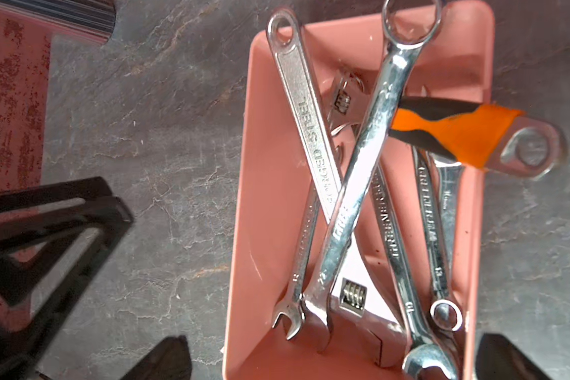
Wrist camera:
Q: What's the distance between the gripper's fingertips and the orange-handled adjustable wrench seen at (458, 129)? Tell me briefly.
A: Approximately 11.2 cm.
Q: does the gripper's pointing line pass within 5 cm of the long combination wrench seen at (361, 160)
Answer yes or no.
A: yes
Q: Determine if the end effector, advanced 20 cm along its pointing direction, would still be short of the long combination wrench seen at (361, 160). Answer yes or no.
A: no
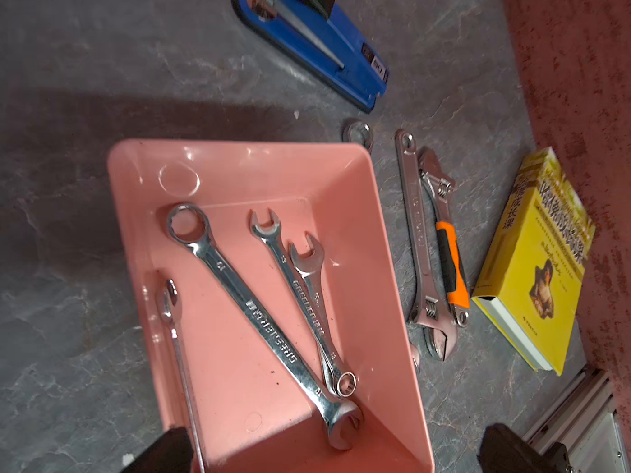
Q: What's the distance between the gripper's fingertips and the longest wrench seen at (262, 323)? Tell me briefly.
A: Approximately 15.6 cm.
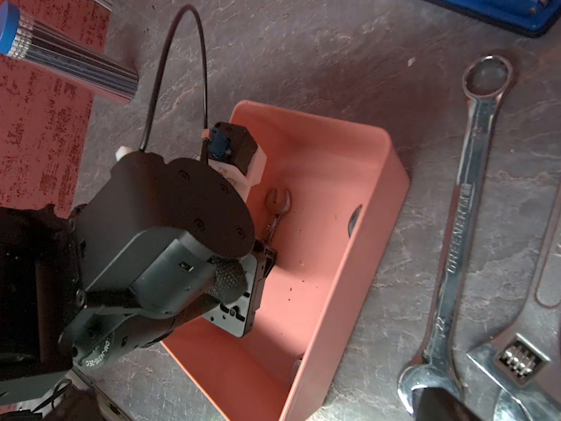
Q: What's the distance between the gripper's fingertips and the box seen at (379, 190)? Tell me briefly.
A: Approximately 17.9 cm.
